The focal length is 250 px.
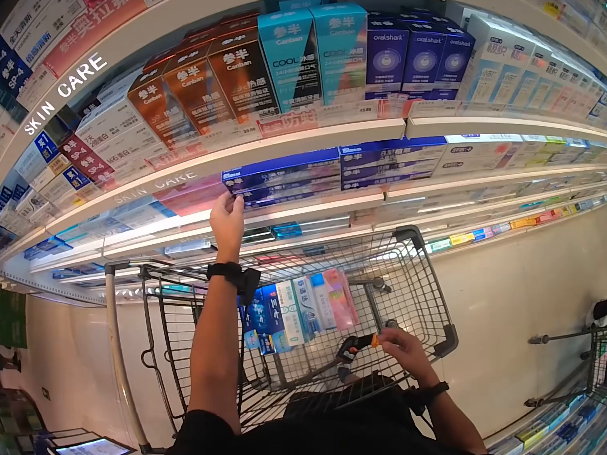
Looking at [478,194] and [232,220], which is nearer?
[232,220]

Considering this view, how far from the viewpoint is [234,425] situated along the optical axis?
225 mm

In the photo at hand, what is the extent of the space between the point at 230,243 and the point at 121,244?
1.485ft

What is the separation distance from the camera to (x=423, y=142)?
41.3 centimetres

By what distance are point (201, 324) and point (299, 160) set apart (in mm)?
320

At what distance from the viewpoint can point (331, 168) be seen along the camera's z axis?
0.455 metres

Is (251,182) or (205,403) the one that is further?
(251,182)

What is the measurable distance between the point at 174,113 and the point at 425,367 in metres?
0.607

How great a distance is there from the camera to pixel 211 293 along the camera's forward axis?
37.1 cm

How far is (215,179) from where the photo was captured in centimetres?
51.2

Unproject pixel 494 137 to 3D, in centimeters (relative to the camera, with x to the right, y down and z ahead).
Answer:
(42.8, -20.6, 41.2)

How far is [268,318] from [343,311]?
0.794 ft

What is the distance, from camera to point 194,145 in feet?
1.136

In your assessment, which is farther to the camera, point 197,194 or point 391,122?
point 197,194

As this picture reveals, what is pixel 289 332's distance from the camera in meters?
0.725

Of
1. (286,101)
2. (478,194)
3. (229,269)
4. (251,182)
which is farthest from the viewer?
(478,194)

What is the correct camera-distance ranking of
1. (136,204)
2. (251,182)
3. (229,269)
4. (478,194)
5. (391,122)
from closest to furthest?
(391,122) → (229,269) → (251,182) → (136,204) → (478,194)

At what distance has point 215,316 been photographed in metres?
0.351

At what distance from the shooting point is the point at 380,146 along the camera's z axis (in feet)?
1.393

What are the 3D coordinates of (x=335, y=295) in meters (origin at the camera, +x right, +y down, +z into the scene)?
(0.099, 0.211, 0.747)

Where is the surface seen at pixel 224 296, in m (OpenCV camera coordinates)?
(-0.126, 0.109, 0.376)

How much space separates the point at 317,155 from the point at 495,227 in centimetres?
125.3

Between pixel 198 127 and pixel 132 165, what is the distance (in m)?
0.143
